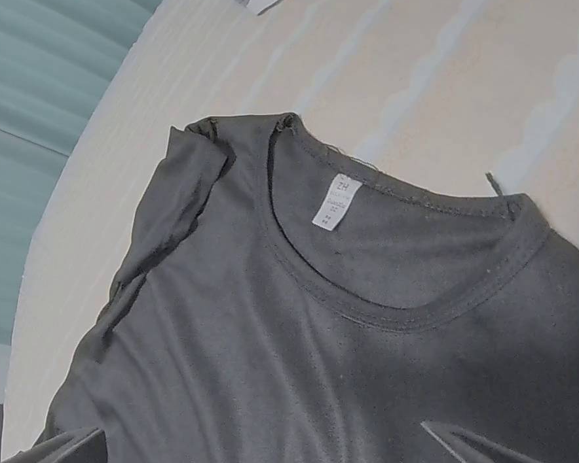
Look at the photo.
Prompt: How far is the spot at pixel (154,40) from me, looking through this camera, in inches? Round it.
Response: 30

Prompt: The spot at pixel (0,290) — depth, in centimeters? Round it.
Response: 167

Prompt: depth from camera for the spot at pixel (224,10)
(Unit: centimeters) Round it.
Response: 45

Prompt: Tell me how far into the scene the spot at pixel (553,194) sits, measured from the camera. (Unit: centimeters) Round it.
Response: 12

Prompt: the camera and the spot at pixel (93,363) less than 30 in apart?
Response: Yes.

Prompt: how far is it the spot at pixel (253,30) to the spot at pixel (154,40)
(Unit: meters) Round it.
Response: 0.56

